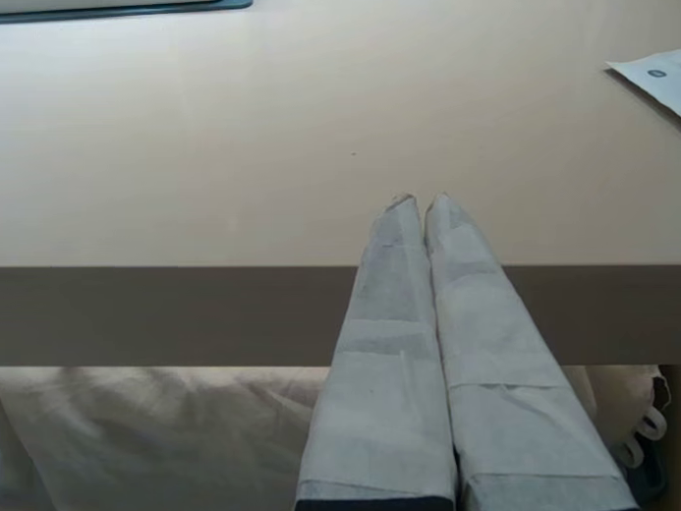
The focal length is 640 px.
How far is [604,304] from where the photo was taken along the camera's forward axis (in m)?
0.333

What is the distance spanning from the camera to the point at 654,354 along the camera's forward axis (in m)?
0.366

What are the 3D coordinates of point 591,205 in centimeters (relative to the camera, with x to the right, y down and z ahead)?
(13.8, -2.7, 34.5)

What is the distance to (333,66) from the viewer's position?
46.3 centimetres

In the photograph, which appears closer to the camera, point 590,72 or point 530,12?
point 590,72

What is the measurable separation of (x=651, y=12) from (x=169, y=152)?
395mm

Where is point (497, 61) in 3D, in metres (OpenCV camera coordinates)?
(0.114, -0.141, 0.458)

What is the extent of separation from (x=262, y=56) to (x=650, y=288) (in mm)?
313

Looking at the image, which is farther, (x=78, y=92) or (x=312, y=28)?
(x=312, y=28)

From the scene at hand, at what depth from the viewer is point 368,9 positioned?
527 millimetres

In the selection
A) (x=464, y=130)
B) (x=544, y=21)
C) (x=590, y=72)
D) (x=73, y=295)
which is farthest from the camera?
(x=544, y=21)

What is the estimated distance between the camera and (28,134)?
0.419m

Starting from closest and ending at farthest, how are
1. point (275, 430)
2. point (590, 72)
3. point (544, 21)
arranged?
point (590, 72) < point (544, 21) < point (275, 430)

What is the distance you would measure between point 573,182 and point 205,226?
0.208m

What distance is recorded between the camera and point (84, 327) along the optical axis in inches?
14.44

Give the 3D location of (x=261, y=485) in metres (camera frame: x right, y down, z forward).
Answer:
(-0.084, 0.249, 0.694)

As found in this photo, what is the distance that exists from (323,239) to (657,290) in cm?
17.6

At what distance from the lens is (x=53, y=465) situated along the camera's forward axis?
0.698 meters

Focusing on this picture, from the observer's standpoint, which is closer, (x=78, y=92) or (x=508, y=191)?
(x=508, y=191)

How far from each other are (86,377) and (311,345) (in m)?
0.395

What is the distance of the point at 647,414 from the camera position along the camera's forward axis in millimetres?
650

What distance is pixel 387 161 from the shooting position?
15.02 inches

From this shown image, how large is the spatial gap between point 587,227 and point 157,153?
0.838 feet
